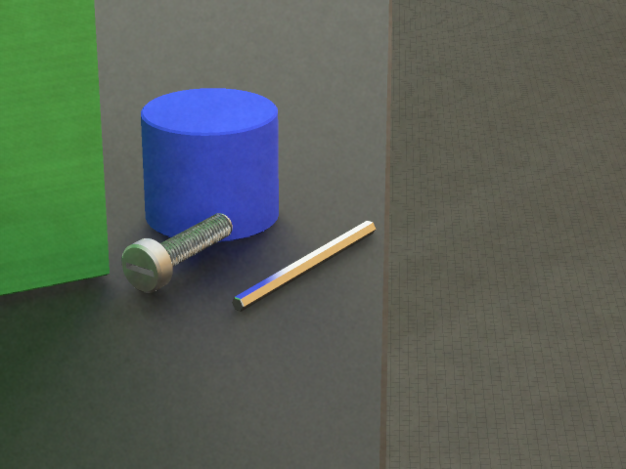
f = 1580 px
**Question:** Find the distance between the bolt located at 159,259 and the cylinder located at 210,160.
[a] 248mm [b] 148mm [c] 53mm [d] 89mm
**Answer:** [c] 53mm

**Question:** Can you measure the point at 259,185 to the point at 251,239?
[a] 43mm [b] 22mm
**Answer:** [b] 22mm

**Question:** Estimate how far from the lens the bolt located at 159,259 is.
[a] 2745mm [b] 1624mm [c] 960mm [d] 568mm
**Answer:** [d] 568mm

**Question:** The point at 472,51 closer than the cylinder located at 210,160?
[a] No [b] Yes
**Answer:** [a] No

